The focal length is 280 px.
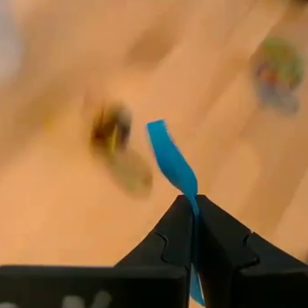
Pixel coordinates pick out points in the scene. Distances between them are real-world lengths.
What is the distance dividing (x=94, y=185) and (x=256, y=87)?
0.26 meters

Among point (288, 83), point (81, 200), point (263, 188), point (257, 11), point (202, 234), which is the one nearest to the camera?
point (202, 234)

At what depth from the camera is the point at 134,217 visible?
1.008 feet

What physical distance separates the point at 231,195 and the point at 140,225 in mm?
111

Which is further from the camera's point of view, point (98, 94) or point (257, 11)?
point (257, 11)

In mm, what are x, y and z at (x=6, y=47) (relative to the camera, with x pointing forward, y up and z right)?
(322, 121, -168)

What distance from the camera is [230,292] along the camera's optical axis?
0.06 metres

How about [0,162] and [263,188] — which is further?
[263,188]

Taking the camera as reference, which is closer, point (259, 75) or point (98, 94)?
point (98, 94)

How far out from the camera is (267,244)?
67 millimetres

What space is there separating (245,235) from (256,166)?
29.3 centimetres

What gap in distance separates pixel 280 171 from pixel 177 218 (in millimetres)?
305

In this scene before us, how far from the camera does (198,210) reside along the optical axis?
0.295 feet

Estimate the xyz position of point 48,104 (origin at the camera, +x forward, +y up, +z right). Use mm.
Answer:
(344, 61, -129)

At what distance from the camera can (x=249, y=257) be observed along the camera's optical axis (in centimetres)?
5.9

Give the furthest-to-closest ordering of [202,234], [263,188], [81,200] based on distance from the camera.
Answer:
1. [263,188]
2. [81,200]
3. [202,234]

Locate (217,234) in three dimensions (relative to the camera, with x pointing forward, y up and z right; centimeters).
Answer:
(7.2, -2.1, 1.6)

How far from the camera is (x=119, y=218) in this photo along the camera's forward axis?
30.5 cm

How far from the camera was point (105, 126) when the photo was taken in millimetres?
329

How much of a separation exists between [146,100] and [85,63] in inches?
3.73

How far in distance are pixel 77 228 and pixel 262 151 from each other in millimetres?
238

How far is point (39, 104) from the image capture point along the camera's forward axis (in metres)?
0.34

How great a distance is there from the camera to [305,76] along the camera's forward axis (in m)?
0.40
